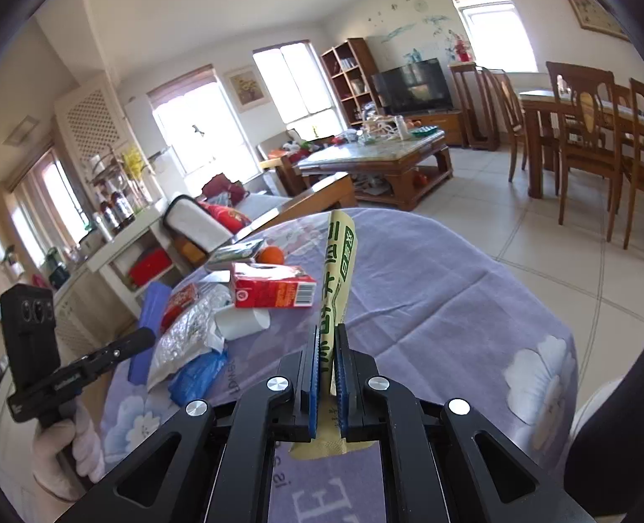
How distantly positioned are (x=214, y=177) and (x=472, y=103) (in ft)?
10.439

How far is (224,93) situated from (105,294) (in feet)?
9.678

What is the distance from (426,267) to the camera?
25.4 centimetres

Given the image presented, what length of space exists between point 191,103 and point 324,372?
3.798m

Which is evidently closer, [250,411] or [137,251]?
[250,411]

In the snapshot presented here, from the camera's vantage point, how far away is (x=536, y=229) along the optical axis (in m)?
1.132

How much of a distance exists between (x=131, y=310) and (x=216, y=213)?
26.72 inches

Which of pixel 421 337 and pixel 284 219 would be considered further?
pixel 284 219

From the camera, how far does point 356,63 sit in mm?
3131

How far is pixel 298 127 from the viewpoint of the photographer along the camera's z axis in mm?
3620

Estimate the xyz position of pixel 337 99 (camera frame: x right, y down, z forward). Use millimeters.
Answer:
(269, -2806, 3813)

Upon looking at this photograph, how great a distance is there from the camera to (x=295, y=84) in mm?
3391

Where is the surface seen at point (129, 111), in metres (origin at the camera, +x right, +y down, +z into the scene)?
(-2.171, -1.733, 1.921)

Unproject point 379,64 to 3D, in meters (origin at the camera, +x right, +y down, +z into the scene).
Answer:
(0.887, -3.108, 3.107)

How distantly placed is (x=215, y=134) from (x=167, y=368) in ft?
11.681

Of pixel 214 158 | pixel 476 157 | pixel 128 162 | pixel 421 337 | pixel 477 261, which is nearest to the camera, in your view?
pixel 421 337

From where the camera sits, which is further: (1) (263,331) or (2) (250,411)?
(1) (263,331)

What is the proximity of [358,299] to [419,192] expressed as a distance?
71.37 inches

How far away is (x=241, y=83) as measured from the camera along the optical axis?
2923 mm

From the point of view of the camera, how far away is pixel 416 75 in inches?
101.63

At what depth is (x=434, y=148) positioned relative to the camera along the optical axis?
5.993 ft

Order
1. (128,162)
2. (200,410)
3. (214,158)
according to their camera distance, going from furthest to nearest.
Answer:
(214,158) > (128,162) > (200,410)

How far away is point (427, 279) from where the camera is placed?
0.241 meters
